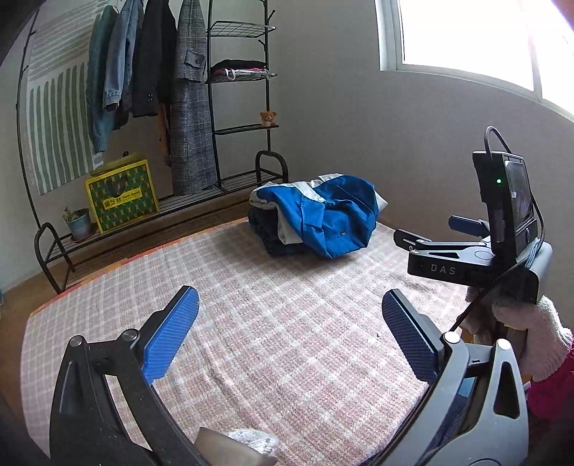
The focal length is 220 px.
Farther one, the spot at pixel x=384, y=133 or the spot at pixel x=295, y=237? the spot at pixel x=384, y=133
Tell me if the spot at pixel x=284, y=393 is farther away than the pink checked blanket at x=273, y=323. True or false? false
